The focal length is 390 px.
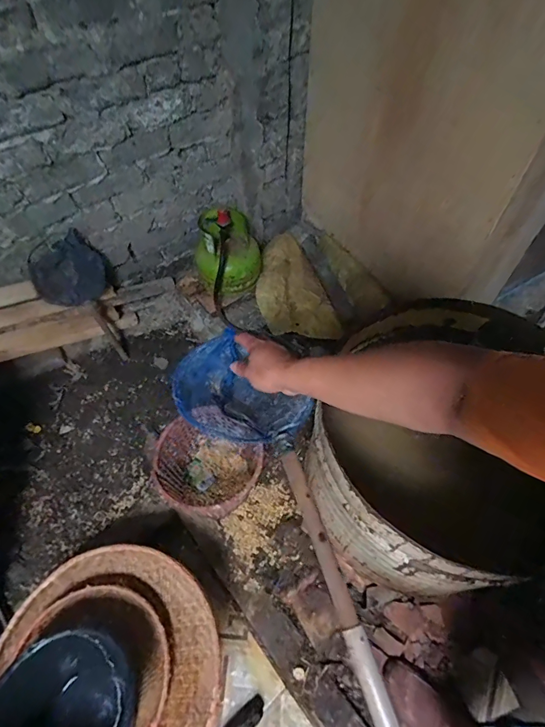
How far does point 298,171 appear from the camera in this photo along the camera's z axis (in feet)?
5.49

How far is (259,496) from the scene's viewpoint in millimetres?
1259

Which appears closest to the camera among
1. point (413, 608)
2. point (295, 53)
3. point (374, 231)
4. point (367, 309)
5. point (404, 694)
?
point (404, 694)

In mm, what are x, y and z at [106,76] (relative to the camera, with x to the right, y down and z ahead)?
(-445, -771, 1051)

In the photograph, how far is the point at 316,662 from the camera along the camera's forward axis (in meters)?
1.03

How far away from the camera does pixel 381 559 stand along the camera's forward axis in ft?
2.65

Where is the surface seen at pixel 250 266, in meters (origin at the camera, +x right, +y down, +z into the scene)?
(-0.088, -0.383, 1.546)

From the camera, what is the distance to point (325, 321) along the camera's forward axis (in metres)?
1.65

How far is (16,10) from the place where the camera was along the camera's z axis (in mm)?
871

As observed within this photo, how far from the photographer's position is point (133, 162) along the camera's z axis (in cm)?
125.9

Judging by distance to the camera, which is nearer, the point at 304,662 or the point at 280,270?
the point at 304,662

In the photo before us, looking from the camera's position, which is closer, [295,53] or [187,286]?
[295,53]

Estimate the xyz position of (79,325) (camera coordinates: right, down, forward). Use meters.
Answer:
(-0.740, -0.147, 1.499)

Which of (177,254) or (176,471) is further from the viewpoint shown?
(177,254)

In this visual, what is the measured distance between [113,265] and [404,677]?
1573mm

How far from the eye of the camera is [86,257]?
1.38 meters

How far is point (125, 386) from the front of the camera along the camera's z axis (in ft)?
4.89

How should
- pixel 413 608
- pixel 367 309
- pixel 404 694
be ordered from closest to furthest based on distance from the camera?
pixel 404 694 → pixel 413 608 → pixel 367 309

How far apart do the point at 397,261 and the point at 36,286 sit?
159.2cm

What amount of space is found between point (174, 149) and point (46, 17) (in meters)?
0.46

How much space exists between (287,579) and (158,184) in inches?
52.67

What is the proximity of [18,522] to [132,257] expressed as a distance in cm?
99.4

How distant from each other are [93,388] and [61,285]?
0.40 meters
